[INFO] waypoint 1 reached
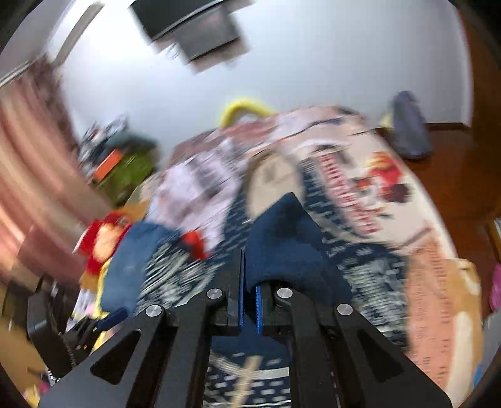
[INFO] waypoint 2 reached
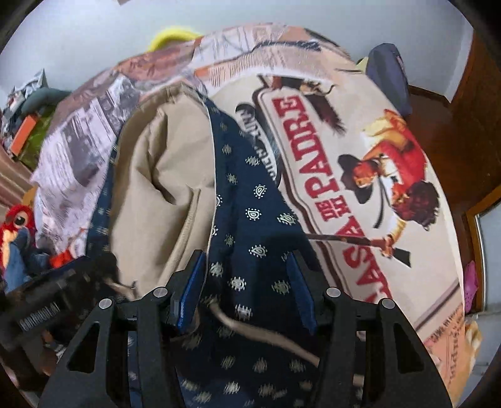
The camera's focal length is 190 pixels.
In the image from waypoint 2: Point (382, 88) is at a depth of 690mm.
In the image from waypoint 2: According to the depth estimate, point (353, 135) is 193mm from the camera.
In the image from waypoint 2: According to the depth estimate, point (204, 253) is 107mm from the camera.
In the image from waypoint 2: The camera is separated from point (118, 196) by 174mm.
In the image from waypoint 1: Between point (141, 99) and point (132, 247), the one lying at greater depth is point (141, 99).
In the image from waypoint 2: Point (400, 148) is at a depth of 180mm.
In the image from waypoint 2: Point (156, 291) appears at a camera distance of 74mm.
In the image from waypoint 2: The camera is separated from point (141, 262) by 118mm.
